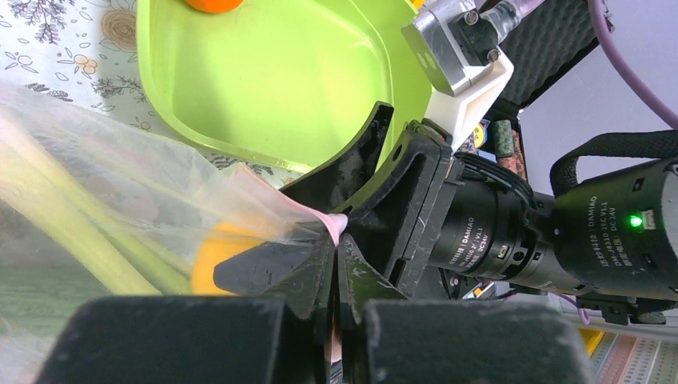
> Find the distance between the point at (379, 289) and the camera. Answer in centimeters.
8.4 cm or so.
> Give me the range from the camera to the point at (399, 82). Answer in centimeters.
51.2 cm.
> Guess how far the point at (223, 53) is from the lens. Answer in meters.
0.375 m from the camera.
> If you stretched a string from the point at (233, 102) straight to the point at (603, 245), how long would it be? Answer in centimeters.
About 34.7 cm apart.
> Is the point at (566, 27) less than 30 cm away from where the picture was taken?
No.
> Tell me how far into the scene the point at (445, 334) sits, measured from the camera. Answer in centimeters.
Its depth is about 3.2 cm.
